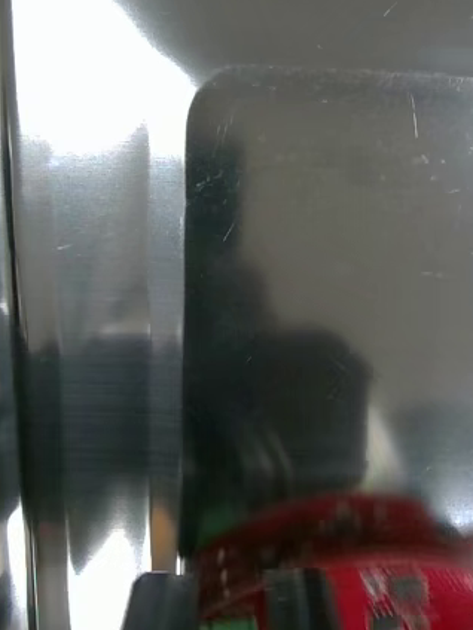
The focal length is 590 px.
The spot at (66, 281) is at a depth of 100 mm.
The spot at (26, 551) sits 110 mm from the camera.
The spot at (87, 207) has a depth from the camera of 97 mm.
